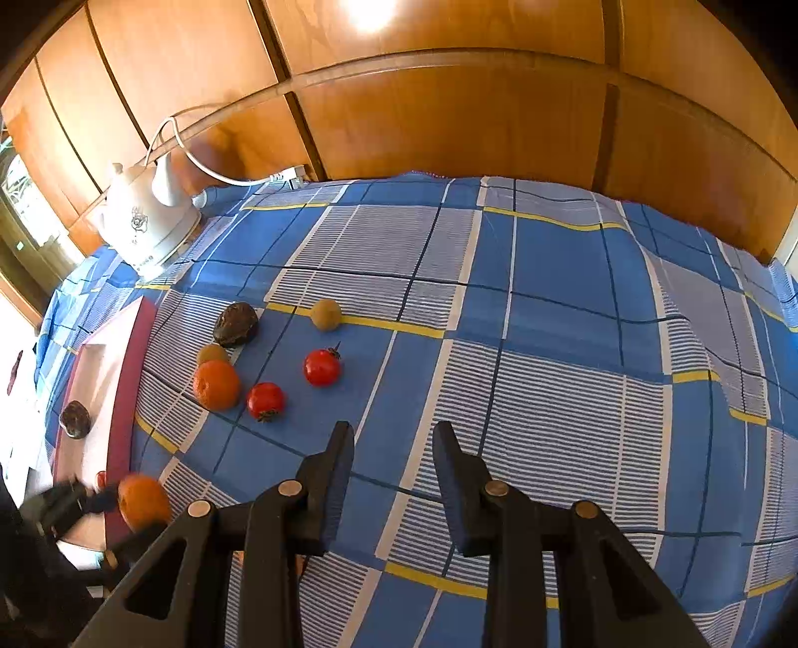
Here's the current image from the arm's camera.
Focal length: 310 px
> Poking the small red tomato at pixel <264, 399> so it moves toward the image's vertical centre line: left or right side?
Left.
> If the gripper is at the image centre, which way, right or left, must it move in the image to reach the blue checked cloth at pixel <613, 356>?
Right.
